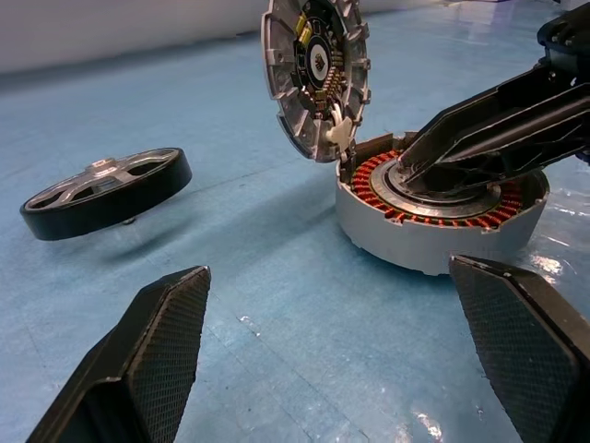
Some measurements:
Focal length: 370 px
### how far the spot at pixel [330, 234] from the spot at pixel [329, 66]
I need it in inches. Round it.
approximately 3 inches

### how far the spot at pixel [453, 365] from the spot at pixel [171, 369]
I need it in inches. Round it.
approximately 4 inches

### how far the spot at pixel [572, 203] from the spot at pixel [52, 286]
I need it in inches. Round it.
approximately 11 inches

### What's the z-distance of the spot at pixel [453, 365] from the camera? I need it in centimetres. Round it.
approximately 14 centimetres

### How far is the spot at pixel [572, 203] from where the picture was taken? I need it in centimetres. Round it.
approximately 21 centimetres

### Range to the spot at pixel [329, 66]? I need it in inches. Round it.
approximately 7 inches

